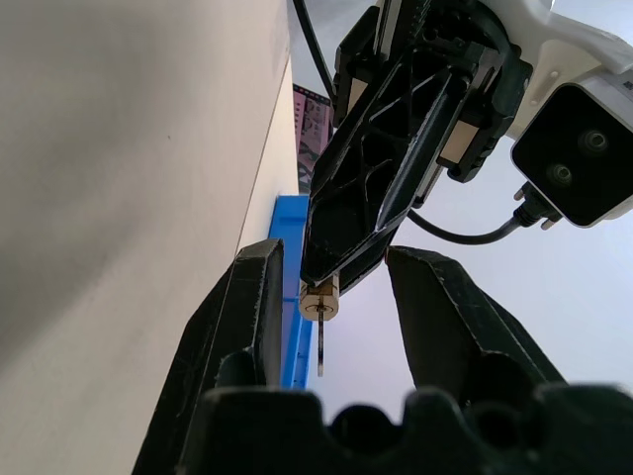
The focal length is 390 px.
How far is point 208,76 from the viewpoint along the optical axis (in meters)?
0.271

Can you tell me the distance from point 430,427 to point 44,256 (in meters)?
0.135

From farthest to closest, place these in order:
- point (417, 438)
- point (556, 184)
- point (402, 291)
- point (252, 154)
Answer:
point (252, 154) → point (556, 184) → point (402, 291) → point (417, 438)

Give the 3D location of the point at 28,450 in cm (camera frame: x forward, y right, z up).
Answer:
(13.6, -9.9, -7.6)

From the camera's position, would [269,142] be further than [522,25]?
Yes

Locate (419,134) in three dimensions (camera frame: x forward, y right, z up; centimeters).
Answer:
(9.8, 2.7, 2.5)

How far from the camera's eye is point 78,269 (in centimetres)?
15.3

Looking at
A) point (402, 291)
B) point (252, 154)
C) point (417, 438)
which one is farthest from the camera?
point (252, 154)

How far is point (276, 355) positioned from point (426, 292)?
35 millimetres

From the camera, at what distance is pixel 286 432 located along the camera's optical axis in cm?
5.3

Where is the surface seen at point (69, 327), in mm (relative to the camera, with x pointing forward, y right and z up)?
(151, -93, -35)

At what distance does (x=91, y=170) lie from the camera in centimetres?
15.4

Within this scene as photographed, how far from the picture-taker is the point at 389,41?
11.4 centimetres

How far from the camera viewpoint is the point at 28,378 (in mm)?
132

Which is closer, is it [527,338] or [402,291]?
[527,338]

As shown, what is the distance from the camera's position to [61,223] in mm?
140

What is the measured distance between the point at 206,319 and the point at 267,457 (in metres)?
0.026

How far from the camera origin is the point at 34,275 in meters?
0.130

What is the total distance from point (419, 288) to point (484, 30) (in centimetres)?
8.1

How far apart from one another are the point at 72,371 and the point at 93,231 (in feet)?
0.186

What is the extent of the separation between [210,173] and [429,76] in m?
0.216

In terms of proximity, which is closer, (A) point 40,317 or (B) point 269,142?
(A) point 40,317

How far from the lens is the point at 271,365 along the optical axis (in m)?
0.072
